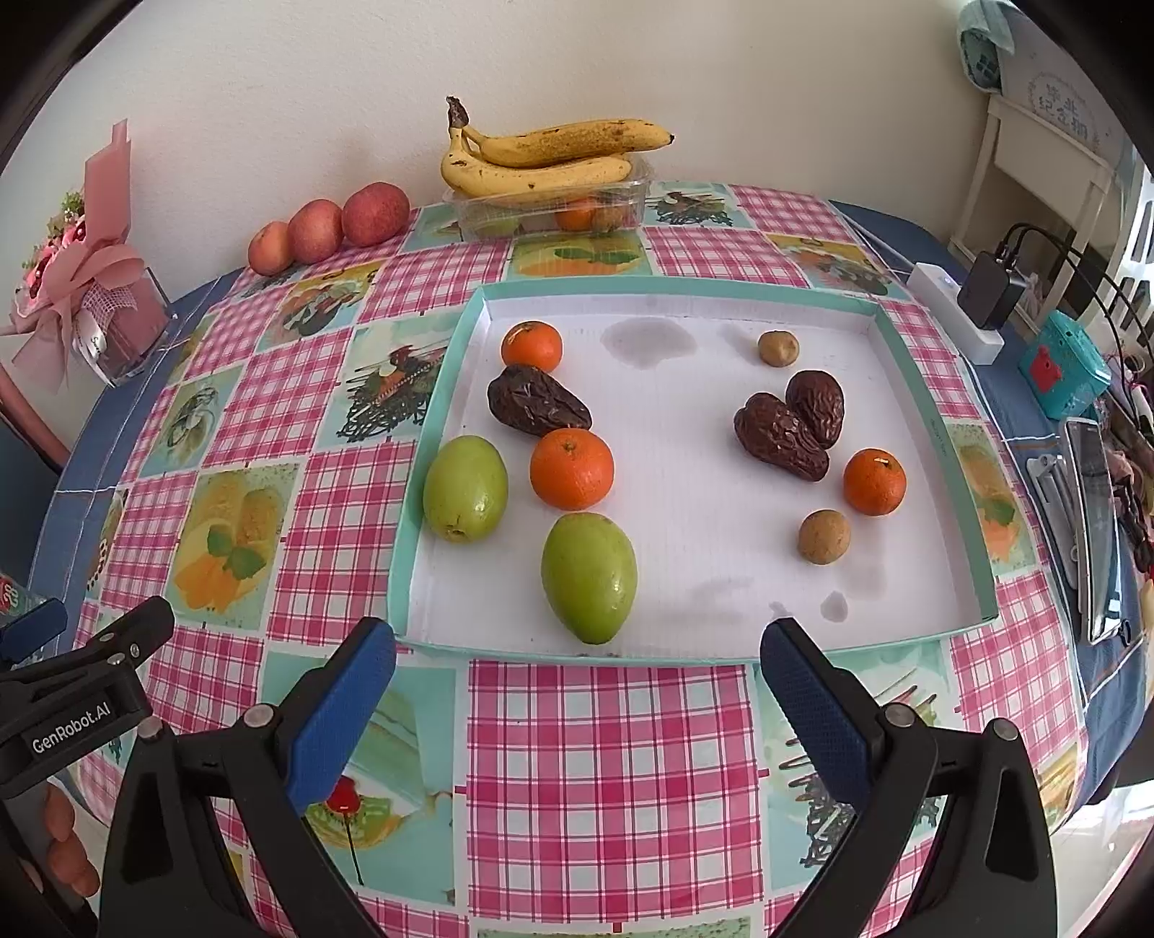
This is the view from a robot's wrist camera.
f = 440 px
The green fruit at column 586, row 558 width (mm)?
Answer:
~36 millimeters
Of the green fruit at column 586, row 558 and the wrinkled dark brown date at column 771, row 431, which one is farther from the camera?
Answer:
the wrinkled dark brown date
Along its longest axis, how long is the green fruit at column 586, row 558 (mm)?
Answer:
~51 millimeters
